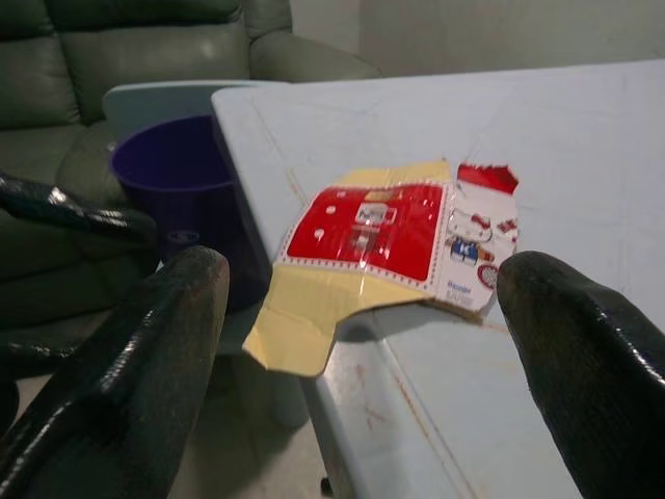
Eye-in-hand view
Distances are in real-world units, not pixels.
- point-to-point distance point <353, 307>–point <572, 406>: 12 cm
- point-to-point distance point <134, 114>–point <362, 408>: 83 cm
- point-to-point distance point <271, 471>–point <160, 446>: 90 cm
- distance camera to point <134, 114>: 82 cm
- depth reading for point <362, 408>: 16 cm
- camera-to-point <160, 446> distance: 7 cm
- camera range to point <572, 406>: 7 cm
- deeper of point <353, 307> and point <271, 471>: point <271, 471>
